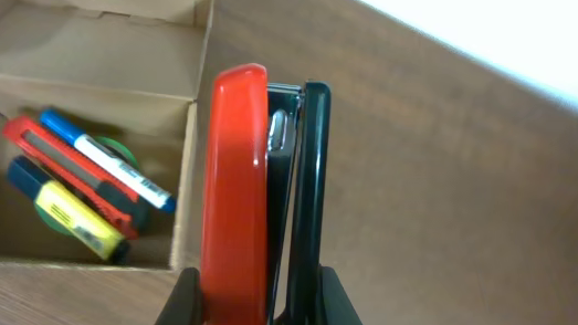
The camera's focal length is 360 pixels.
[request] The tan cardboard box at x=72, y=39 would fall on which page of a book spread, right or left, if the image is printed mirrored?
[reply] right
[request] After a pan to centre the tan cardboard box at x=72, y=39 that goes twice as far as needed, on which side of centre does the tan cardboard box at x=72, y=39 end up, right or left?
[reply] right
